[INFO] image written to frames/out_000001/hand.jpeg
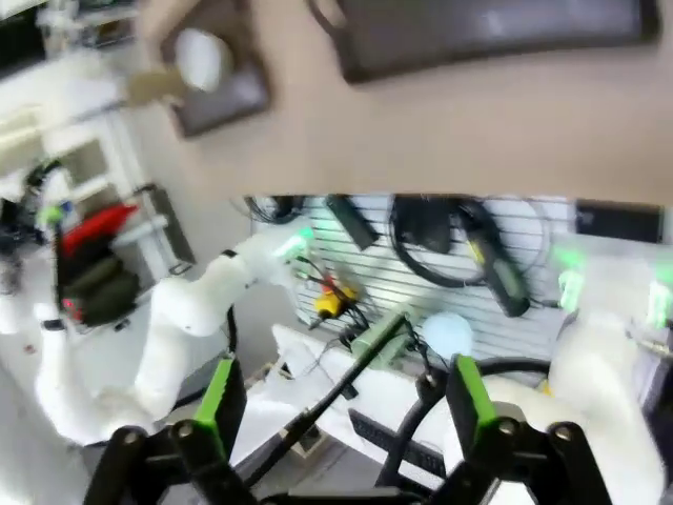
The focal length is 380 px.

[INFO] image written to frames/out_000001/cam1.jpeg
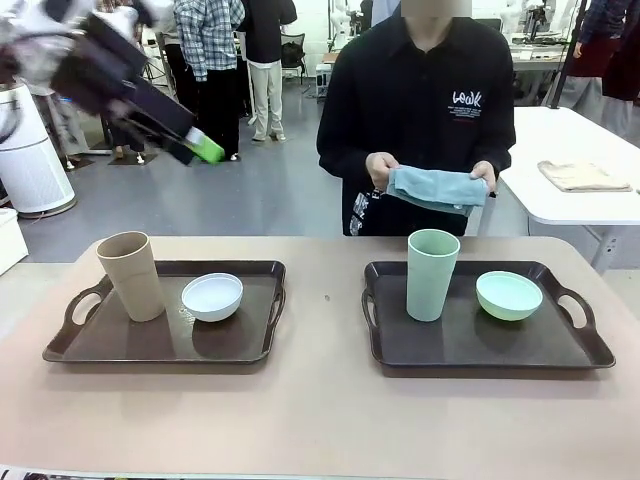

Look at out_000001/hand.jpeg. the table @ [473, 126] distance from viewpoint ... 0.410 meters.
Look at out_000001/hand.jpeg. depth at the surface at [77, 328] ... 3.632 meters.
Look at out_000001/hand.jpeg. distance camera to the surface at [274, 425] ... 0.955 meters.
